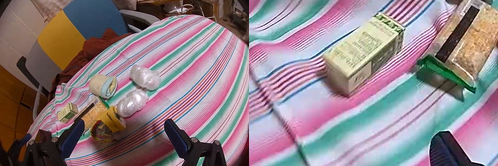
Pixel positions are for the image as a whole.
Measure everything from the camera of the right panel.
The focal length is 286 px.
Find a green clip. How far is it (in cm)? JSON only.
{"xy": [446, 73], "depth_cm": 22.5}
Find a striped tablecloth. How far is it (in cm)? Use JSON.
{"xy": [388, 148], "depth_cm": 21.2}
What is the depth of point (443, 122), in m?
0.214
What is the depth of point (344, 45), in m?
0.238
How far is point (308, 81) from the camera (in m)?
0.255
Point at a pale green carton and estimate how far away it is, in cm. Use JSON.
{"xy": [365, 52], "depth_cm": 23.3}
